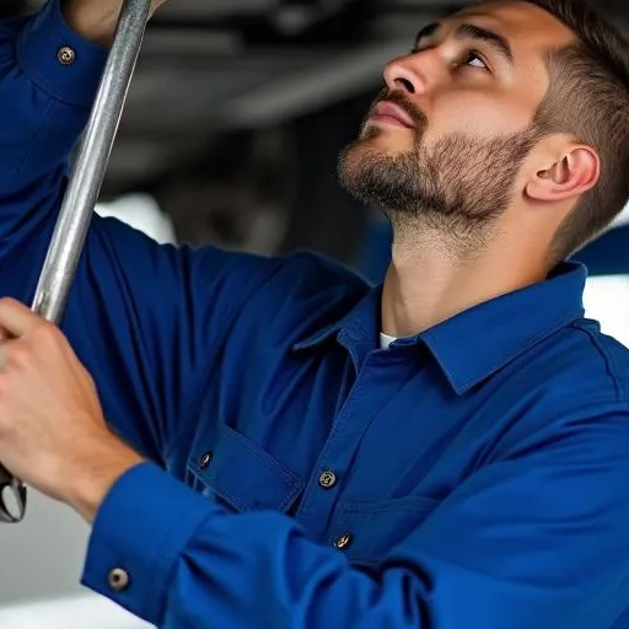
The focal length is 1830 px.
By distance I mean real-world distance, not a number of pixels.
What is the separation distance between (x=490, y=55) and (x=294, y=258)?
34 centimetres

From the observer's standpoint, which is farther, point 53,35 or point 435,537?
point 53,35

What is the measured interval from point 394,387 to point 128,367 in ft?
1.08

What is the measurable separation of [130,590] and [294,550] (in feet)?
0.38

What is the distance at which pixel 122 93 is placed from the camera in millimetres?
1511

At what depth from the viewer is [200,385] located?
1.81 m

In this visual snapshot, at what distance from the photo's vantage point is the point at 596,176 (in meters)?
1.70

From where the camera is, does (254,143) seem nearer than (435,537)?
No

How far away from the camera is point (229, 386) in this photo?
1736 mm

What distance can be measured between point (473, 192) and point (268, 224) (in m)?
2.04

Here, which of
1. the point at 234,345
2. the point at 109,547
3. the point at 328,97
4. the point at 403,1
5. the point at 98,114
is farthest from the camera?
the point at 328,97

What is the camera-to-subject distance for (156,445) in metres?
1.86

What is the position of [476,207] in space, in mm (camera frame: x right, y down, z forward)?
(143, -95, 1624)

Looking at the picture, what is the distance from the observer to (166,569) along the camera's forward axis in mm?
1263

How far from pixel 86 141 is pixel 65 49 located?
0.22 m

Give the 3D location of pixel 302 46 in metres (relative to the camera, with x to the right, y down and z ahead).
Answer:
(-0.02, -0.43, 2.91)

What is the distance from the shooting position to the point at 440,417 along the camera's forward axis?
1549 mm

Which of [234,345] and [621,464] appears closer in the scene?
[621,464]

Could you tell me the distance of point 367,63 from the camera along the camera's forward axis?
291 centimetres

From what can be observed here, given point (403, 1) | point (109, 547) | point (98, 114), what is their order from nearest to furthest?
point (109, 547)
point (98, 114)
point (403, 1)

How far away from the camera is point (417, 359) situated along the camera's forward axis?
160cm

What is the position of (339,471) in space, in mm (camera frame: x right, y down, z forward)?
(21, 131, 1556)

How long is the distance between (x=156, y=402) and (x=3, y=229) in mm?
230
